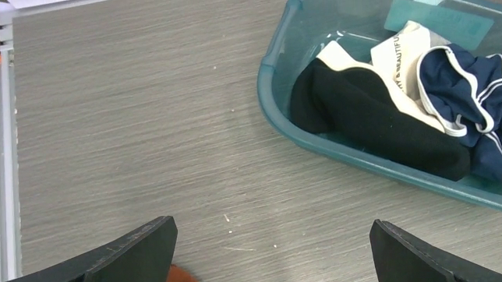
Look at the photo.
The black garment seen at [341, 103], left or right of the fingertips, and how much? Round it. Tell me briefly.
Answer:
It's 8 cm to the right.
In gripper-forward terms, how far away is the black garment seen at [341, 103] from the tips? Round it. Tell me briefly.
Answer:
Something like 23 cm.
